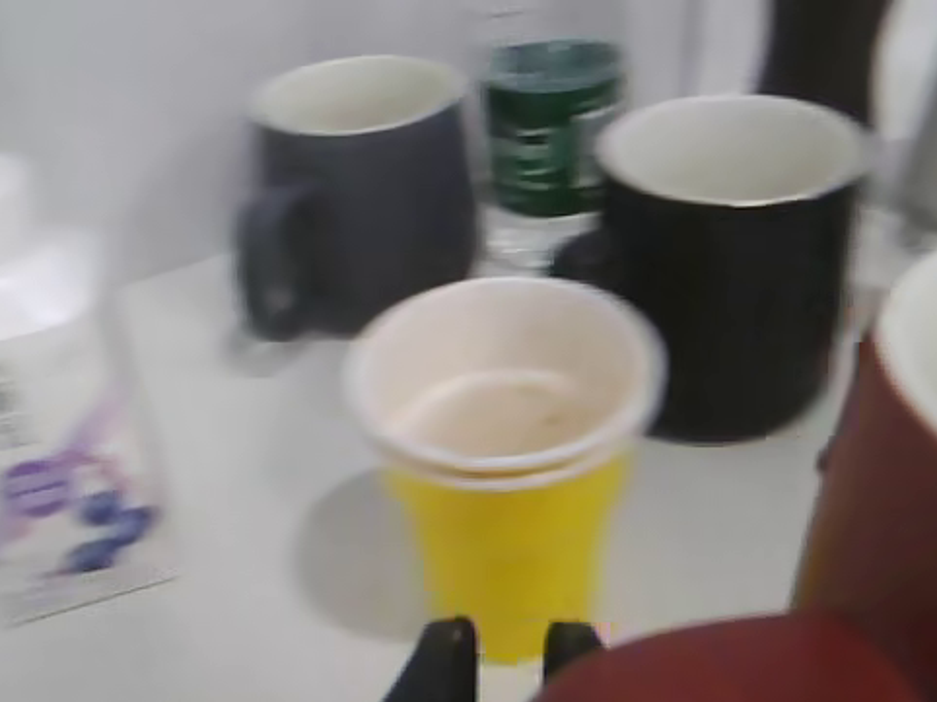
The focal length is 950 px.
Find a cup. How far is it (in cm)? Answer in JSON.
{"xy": [358, 222], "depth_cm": 34.2}
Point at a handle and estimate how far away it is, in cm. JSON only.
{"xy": [273, 271], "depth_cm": 34.8}
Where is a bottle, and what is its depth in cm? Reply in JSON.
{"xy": [4, 397], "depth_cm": 23.9}
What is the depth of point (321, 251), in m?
0.351
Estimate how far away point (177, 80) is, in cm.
39.7
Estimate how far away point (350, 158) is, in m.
0.327
